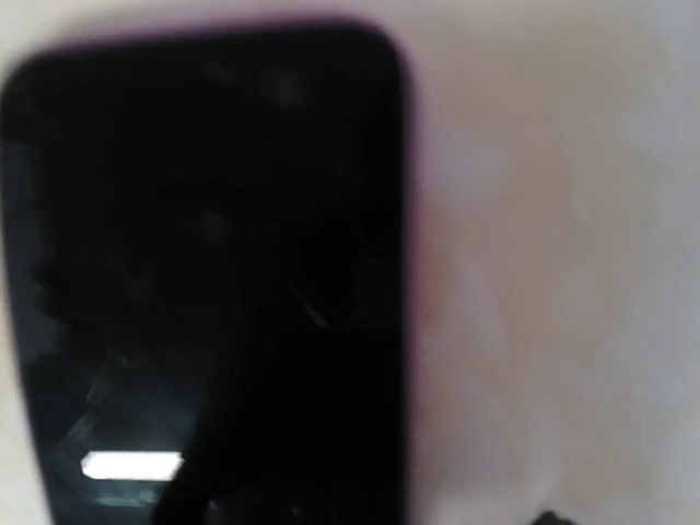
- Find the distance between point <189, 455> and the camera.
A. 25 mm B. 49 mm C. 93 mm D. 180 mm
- C
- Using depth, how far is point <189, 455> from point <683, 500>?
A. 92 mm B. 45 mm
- A
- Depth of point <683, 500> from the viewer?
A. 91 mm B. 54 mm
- A
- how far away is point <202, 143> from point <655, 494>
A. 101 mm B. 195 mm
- A
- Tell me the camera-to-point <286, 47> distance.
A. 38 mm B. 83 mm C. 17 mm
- B
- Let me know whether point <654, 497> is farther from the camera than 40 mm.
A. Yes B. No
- A
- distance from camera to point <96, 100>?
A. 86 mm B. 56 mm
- A
